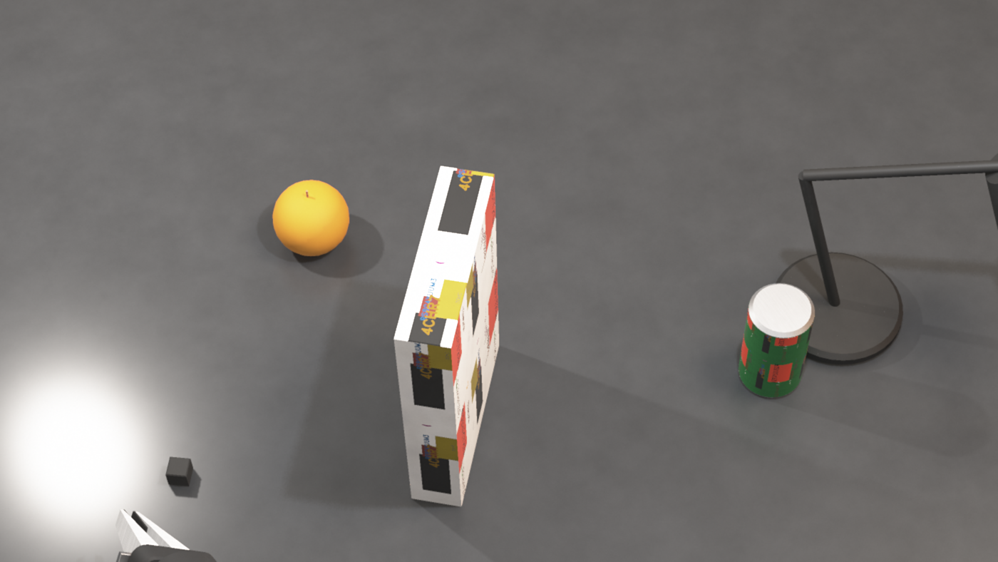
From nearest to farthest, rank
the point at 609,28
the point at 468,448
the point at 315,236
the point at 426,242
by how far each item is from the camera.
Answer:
the point at 426,242 → the point at 468,448 → the point at 315,236 → the point at 609,28

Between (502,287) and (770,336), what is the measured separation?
324 mm

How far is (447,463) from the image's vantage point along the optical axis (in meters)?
1.839

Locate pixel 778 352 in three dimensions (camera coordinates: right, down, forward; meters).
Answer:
(0.280, 0.072, 1.899)

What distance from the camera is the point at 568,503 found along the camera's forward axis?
1.908 m

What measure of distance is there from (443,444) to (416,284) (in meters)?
0.187

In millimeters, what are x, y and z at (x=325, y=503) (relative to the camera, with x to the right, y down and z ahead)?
(-175, 224, 1912)

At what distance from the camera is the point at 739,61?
224.1cm

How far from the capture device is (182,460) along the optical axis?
1919mm

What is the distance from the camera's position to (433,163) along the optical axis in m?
2.160

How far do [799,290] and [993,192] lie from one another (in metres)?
0.219

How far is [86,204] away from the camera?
2134 millimetres

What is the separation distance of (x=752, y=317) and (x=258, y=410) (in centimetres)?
52.0

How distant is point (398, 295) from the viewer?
205.6cm

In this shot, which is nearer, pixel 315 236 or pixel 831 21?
pixel 315 236

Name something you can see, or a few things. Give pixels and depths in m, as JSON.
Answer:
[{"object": "block", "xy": [179, 471], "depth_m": 1.911}, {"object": "box", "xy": [449, 335], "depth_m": 1.672}]

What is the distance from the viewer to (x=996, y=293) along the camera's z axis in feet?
6.712
